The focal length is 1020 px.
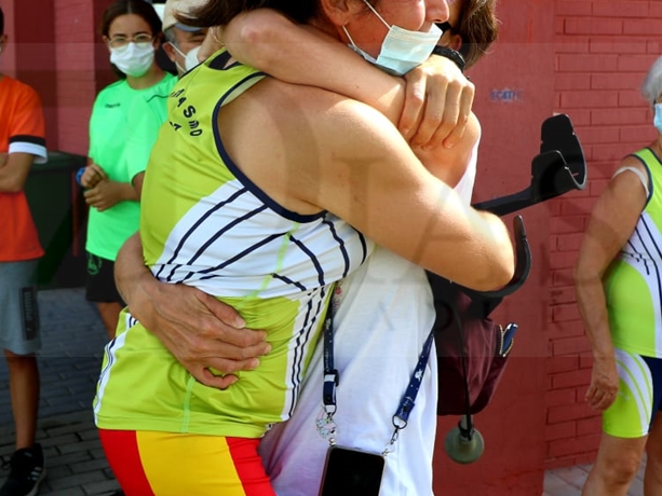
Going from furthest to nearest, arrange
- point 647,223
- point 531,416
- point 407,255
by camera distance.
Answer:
point 531,416 → point 647,223 → point 407,255

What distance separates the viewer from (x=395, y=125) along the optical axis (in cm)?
170

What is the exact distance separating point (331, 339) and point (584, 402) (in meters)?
3.22

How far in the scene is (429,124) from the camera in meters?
1.70

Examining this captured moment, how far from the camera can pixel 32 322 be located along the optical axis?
4504 millimetres

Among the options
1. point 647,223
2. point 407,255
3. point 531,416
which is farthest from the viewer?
point 531,416

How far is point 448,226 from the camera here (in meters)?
1.65

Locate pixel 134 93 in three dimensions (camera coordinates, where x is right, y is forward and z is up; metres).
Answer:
(-0.86, 4.40, 0.68)

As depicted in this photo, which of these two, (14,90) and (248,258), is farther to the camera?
(14,90)

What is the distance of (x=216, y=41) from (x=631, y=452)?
2.13 meters

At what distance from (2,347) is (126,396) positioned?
9.68 feet

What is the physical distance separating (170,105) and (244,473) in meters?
0.67

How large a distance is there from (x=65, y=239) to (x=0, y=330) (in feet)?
3.94

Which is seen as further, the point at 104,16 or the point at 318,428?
the point at 104,16

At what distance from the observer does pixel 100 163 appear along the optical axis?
4.42 meters

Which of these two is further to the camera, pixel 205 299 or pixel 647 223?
pixel 647 223

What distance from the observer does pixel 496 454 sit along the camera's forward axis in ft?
13.6

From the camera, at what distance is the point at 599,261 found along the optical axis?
138 inches

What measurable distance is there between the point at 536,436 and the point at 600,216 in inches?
45.0

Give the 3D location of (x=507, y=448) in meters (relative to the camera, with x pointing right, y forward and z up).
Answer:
(0.71, 4.16, -0.80)

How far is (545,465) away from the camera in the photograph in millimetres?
4686

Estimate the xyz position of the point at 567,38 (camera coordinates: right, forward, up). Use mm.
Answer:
(1023, 4389, 909)

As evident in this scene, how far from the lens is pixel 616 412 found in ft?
11.6
